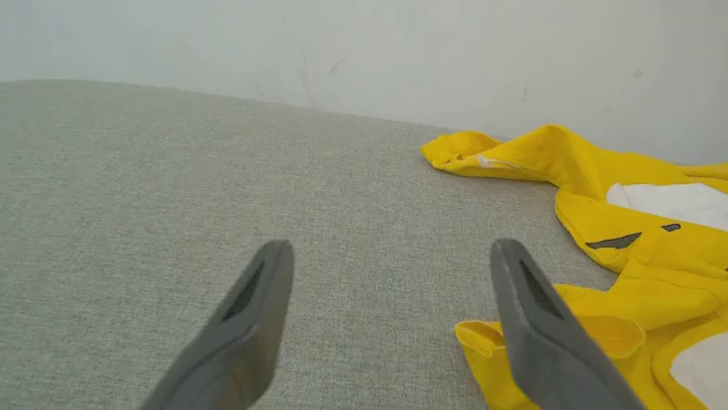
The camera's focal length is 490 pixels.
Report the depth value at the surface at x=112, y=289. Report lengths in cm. About 23.7 cm from the camera.
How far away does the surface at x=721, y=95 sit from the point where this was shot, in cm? About 54.3 cm from the camera.
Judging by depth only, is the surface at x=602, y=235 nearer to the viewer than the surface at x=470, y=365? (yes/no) No.
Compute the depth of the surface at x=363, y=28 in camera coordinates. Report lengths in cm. I'd say 54.9 cm.
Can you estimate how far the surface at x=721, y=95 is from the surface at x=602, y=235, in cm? That's roughly 42.3 cm.
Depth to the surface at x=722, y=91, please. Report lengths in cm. Roughly 54.1 cm.
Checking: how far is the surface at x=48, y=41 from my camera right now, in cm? 59.8 cm from the camera.
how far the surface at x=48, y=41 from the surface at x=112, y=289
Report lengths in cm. 49.9 cm or so.
